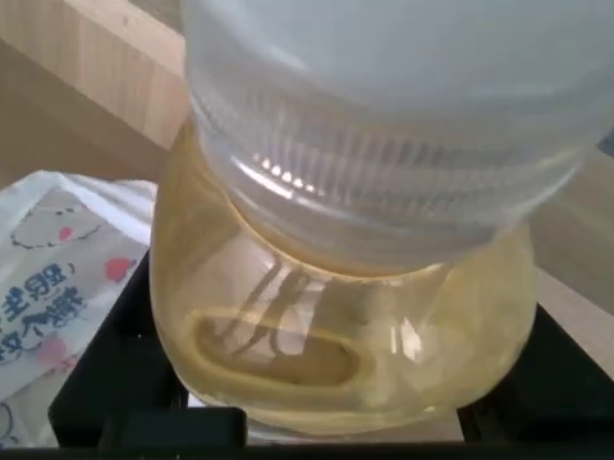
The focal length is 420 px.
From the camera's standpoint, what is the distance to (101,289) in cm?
32.3

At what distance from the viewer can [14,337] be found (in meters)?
0.290

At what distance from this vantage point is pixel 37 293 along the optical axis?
0.977 feet

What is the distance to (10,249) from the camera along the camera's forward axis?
283 millimetres
